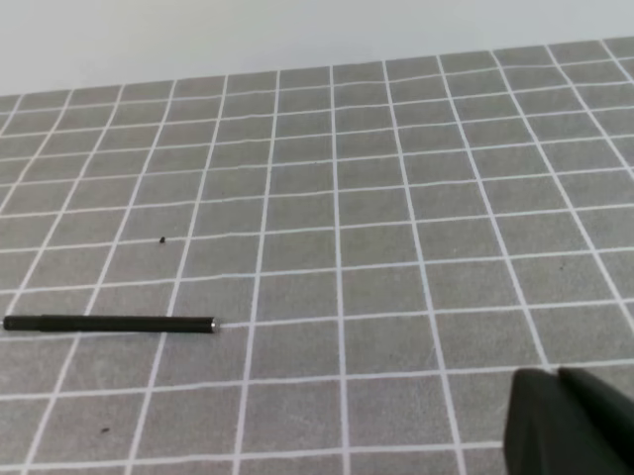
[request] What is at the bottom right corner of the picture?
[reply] Part of a dark gripper
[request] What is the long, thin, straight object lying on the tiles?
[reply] It is a plain black stick or rod.
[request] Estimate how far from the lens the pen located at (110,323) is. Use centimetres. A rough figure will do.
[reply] 35 centimeters.
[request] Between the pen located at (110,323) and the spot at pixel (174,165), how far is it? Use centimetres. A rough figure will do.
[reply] 16 centimeters.
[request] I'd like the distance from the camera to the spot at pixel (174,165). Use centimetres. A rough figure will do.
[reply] 47 centimeters.
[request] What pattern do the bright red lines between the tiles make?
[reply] The lines between the tiles are whitish, not bright red, and they form a grid.
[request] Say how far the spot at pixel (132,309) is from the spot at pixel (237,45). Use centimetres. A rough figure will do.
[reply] 31 centimeters.
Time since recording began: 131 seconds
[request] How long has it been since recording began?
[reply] It has been 131 seconds since recording began.
